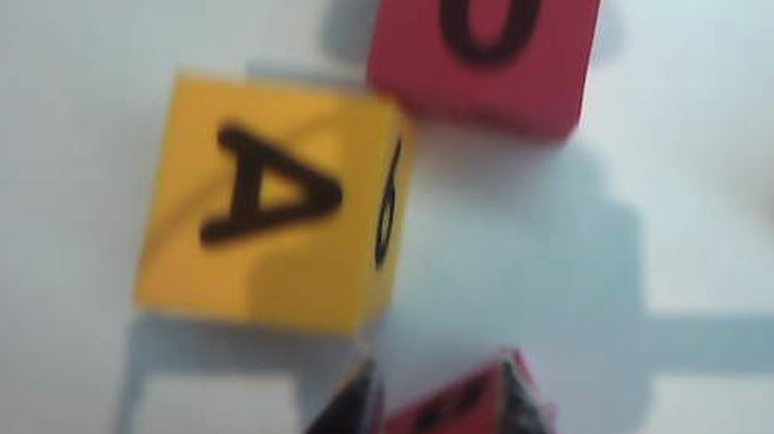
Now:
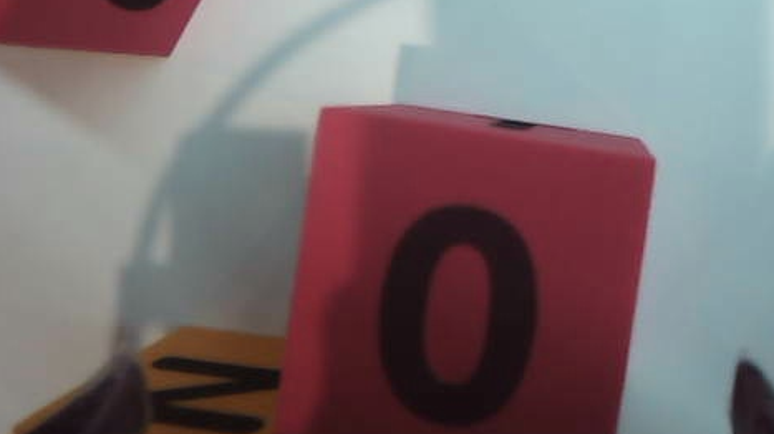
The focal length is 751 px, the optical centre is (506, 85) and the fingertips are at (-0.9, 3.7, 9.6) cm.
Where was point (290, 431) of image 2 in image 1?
[378, 73]
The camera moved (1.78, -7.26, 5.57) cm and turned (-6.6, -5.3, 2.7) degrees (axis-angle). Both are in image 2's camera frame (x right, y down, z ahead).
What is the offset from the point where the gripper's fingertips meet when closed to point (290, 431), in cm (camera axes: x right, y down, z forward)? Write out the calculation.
In image 1: (378, 73)
Lens distortion: small
Corrected for the turn = (378, 73) rotated by (6.6, 5.3, -2.7) degrees = (445, -9)
Shift in y = -9 - 431 = -440 px
Pixels from centre = -9 - 85 = -94 px
Depth = (focal length · move down - pixels from centre · move ahead) / shift = (751 · (-7.26) - (-94) · 5.57) / (-440) = (-5452.26 - (-523.58)) / (-440) = -4928.68 / (-440) = 11.2 cm
Right of the camera = (x - centre x) · depth / focal length = (290 - 506) · 11.2 / 751 = -3.2 cm
Down from the camera = (y - centre y) · depth / focal length = (431 - 85) · 11.2 / 751 = 5.2 cm
Offset = (right, down, depth) - fingertips = (-3.2, 5.2, 11.2) - (-0.9, 3.7, 9.6) = (-2.3, 1.5, 1.6) cm
Between the fingers? no
